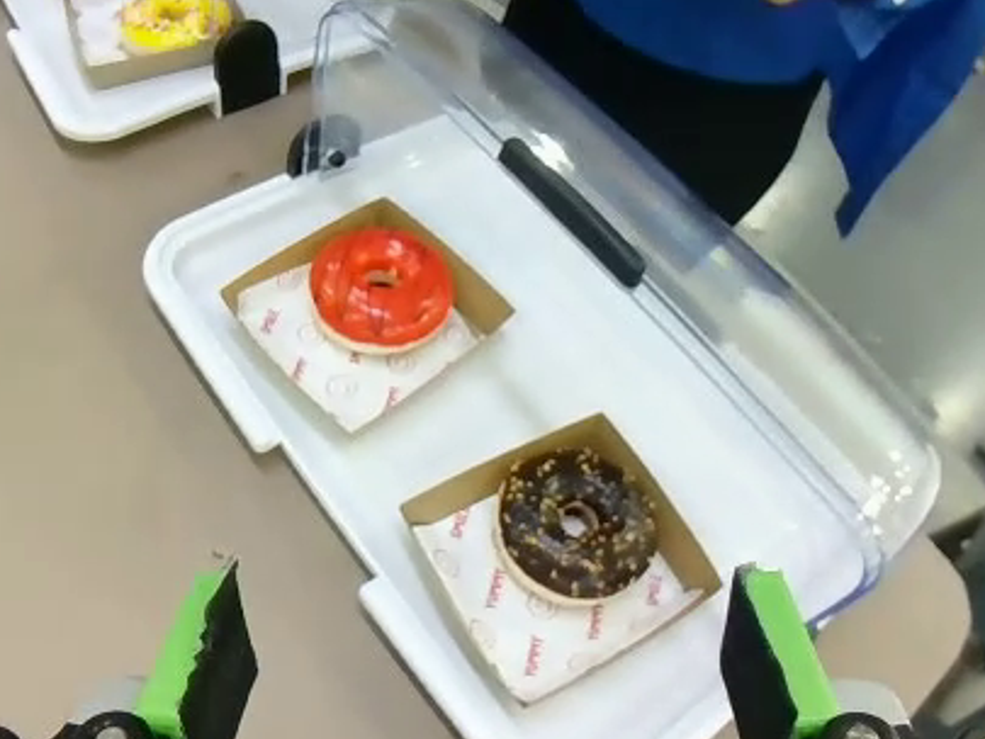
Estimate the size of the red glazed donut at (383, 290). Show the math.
Real size ≈ 8.8 cm
Edges: (312, 289), (451, 289)
Apparent size = 451 - 312 = 139 px
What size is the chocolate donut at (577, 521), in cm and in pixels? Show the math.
Real size ≈ 9.0 cm
Edges: (499, 525), (655, 525)
Apparent size = 655 - 499 = 156 px
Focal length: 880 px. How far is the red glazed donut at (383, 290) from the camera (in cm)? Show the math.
Depth = focal length × real size / apparent size = 880 × 8.8 / 139 = 55.7 cm
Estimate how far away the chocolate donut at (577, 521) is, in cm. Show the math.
Depth = focal length × real size / apparent size = 880 × 9.0 / 156 = 50.8 cm
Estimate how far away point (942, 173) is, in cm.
233.6
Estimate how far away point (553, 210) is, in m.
0.392
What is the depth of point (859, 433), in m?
0.382
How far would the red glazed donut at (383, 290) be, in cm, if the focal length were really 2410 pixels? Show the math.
Depth = focal length × real size / apparent size = 2410 × 8.8 / 139 = 152.6 cm
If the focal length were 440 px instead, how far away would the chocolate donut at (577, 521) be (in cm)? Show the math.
Depth = focal length × real size / apparent size = 440 × 9.0 / 156 = 25.4 cm
